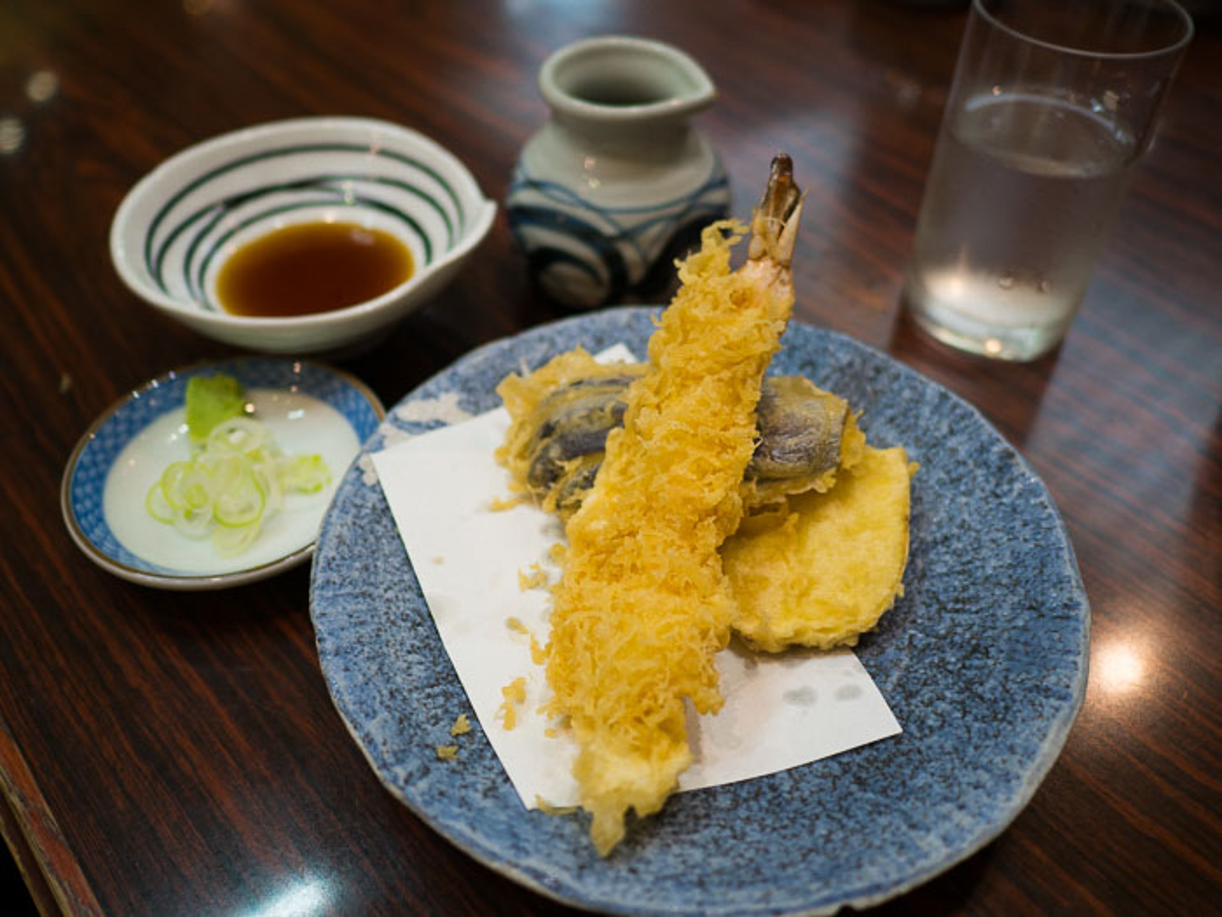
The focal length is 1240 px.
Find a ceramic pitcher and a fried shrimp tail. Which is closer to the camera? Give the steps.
Ceramic pitcher: pixel (615, 168), depth ≈ 37.5 cm
Fried shrimp tail: pixel (665, 523), depth ≈ 29.6 cm
Depths: 29.6 < 37.5
Closer: fried shrimp tail
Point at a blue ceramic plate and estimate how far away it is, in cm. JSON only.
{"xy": [164, 442], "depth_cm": 35.7}
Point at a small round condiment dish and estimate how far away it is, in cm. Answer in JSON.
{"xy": [288, 194], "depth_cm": 42.8}
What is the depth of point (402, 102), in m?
0.514
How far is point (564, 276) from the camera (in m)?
0.393
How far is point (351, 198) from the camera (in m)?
0.429
